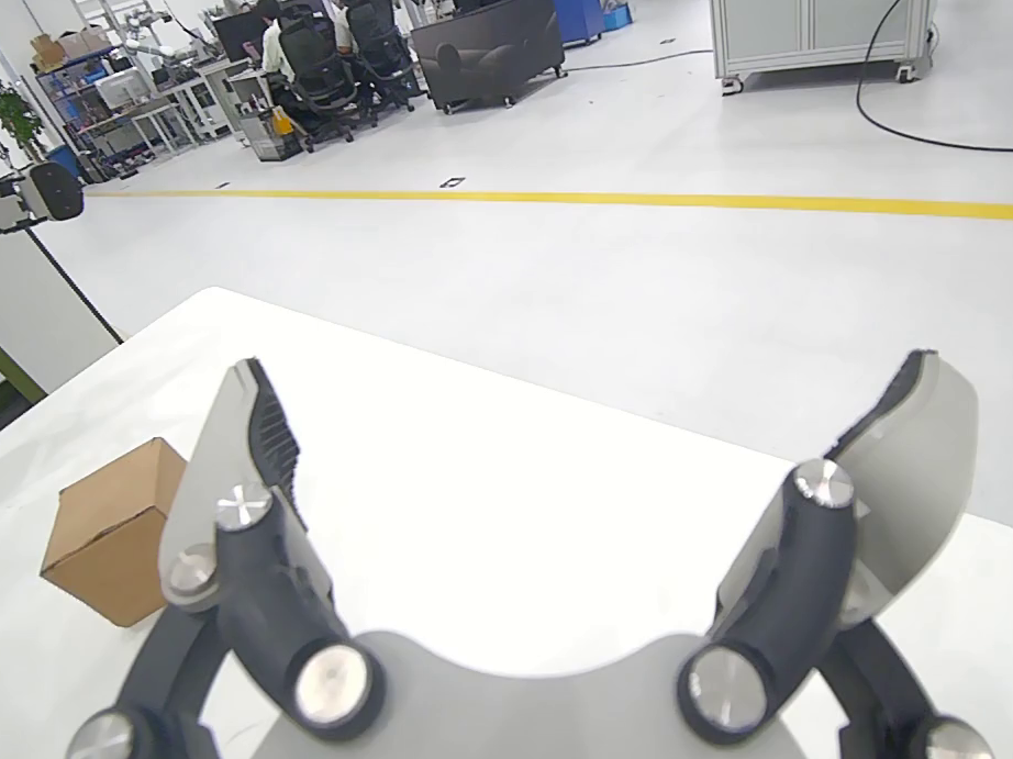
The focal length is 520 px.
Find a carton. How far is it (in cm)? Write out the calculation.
Location: (117, 544)
Endpoints: (97, 612), (124, 454)
Apparent size = √((124 − 97)² + (612 − 454)²) = 160 px
Actual size ≈ 10.8 cm
Depth = focal length × actual size / apparent size = 520 × 10.8 / 160 = 35.1 cm
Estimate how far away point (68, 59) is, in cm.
390.7
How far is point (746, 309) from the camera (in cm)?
138.9
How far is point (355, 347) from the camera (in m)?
0.559
